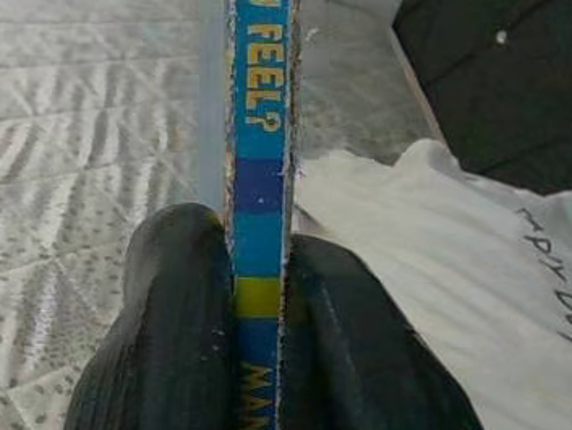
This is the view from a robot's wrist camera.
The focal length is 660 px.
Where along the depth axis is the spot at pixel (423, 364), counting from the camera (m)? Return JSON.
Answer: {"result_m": 0.069}
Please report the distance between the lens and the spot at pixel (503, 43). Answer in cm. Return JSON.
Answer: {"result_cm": 95.5}
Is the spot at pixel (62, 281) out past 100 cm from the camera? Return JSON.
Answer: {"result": false}
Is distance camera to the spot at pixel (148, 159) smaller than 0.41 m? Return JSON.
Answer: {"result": false}
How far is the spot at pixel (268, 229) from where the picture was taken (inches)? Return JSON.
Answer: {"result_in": 3.1}
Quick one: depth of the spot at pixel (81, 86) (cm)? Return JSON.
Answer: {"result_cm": 74.7}
